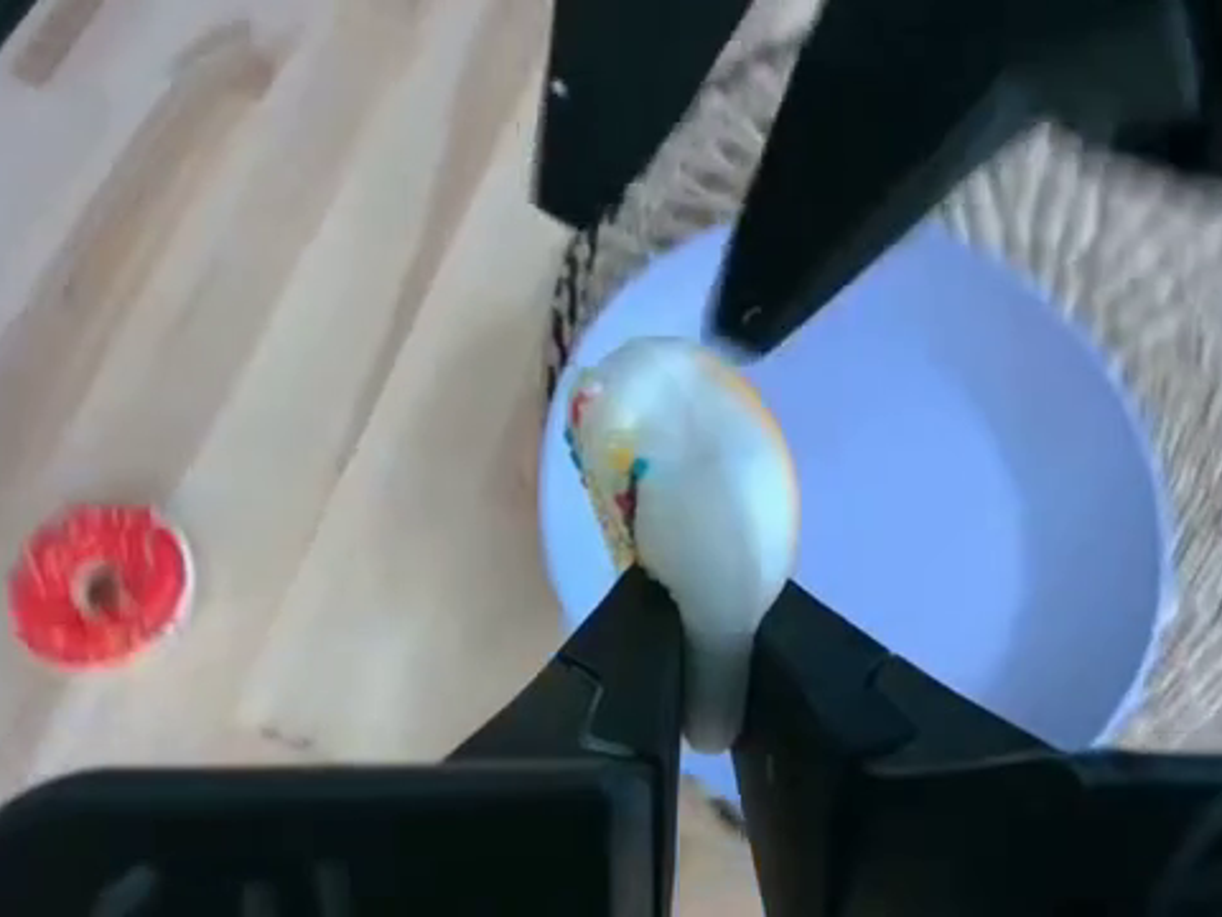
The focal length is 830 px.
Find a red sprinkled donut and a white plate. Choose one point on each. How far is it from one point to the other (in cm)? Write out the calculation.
Red sprinkled donut: at (105, 564), depth ≈ 23.7 cm
White plate: at (986, 518), depth ≈ 27.8 cm
Offset across the image ≈ 27.2 cm
Depth offset = 27.8 - 23.7 = 4.1 cm
Distance = √(offset across the image² + depth offset²) = √(27.2² + 4.1²) = 27.5 cm
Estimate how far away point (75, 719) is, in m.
0.24
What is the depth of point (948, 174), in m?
0.12
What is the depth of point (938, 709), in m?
0.06
